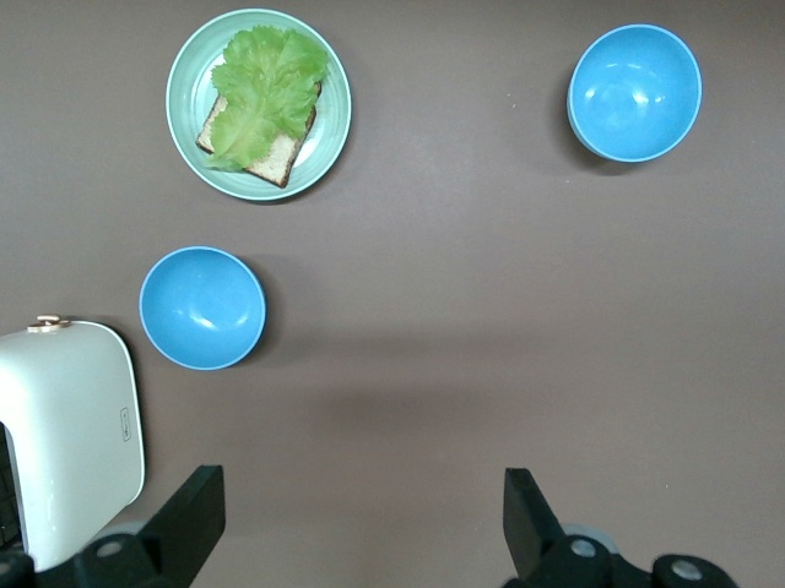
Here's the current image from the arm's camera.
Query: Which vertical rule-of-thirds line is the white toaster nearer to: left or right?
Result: left
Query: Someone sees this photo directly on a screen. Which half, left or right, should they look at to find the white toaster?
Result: left
